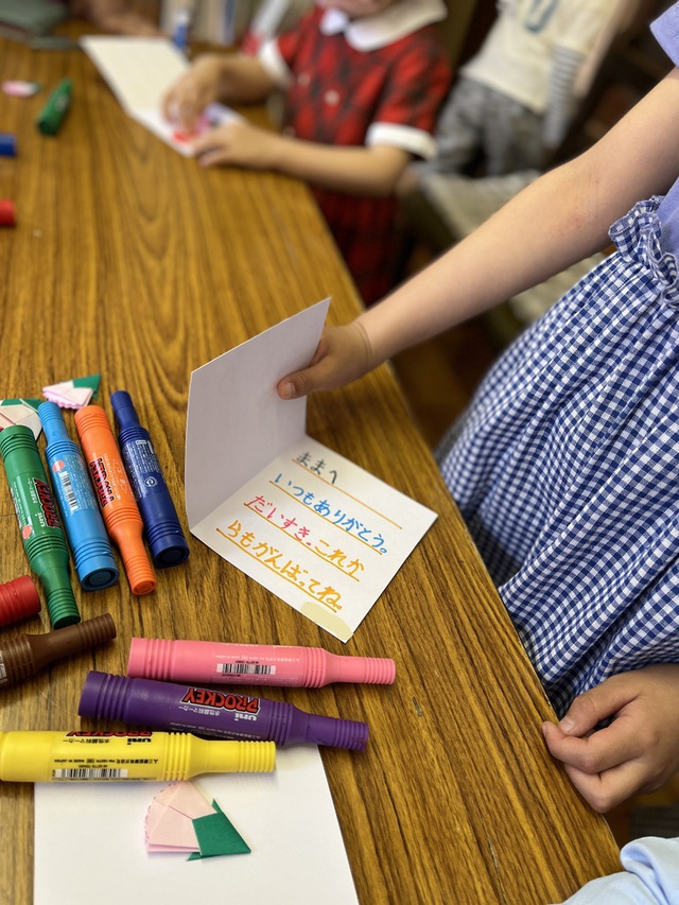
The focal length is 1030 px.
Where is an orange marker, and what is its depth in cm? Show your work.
Location: (116, 494)
Endpoints: (86, 405), (145, 592)
Apparent size = √((145 − 86)² + (592 − 405)²) = 196 px
Physical size ≈ 10.9 cm
Distance from the camera = focal length × physical size ÷ apparent size = 1030 × 10.9 ÷ 196 = 57.3 cm
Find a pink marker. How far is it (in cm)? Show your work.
Location: (253, 663)
Endpoints: (129, 657), (395, 672)
Apparent size = √((395 − 129)² + (672 − 657)²) = 266 px
Physical size ≈ 13.3 cm
Distance from the camera = focal length × physical size ÷ apparent size = 1030 × 13.3 ÷ 266 = 51.5 cm
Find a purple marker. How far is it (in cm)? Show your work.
Location: (213, 712)
Endpoints: (84, 693), (366, 737)
Apparent size = √((366 − 84)² + (737 − 693)²) = 285 px
Physical size ≈ 13.7 cm
Distance from the camera = focal length × physical size ÷ apparent size = 1030 × 13.7 ÷ 285 = 49.5 cm
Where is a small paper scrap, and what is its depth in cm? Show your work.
Location: (190, 824)
Endpoints: (149, 808), (249, 849)
Apparent size = √((249 − 149)² + (849 − 808)²) = 108 px
Physical size ≈ 5.0 cm
Distance from the camera = focal length × physical size ÷ apparent size = 1030 × 5.0 ÷ 108 = 47.7 cm
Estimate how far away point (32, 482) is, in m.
0.560
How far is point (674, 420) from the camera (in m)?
0.594
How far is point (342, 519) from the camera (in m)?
0.621
